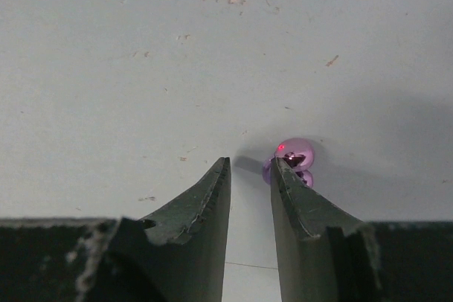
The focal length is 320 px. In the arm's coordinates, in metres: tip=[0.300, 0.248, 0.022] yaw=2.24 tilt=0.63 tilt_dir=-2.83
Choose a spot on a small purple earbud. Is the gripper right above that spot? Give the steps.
Small purple earbud: pixel (295, 151)
Going straight down, the gripper lands at: (245, 156)
Gap right in the picture ≈ 0.025 m
Gap up in the picture ≈ 0.002 m
Picture right, in the arm's axes = (cos(yaw), sin(yaw)) = (cos(2.24), sin(2.24)) = (-0.620, 0.784)
Picture up, in the arm's axes = (-sin(yaw), cos(yaw)) = (-0.784, -0.620)
Move = gap right × picture right + gap up × picture up = 0.025 × (-0.620, 0.784) + 0.002 × (-0.784, -0.620) = (-0.017, 0.018) m
New position = tip + move = (0.300, 0.248) + (-0.017, 0.018) = (0.283, 0.266) m
Length of the move = √((-0.017)² + 0.018²) = 0.025 m
Lined up (within 0.02 m)? 0.025 ≥ 0.02, so no
